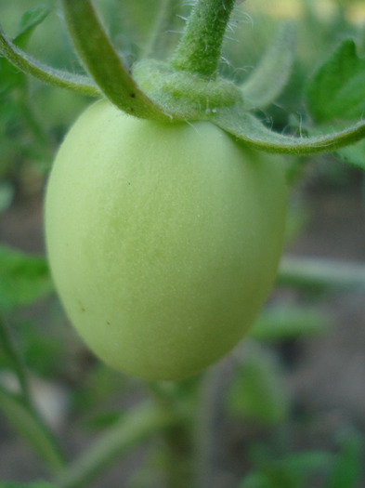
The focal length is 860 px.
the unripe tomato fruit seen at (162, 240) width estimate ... 1.4 inches.
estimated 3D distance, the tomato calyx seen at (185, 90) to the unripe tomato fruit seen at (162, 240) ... 1.0 inches.
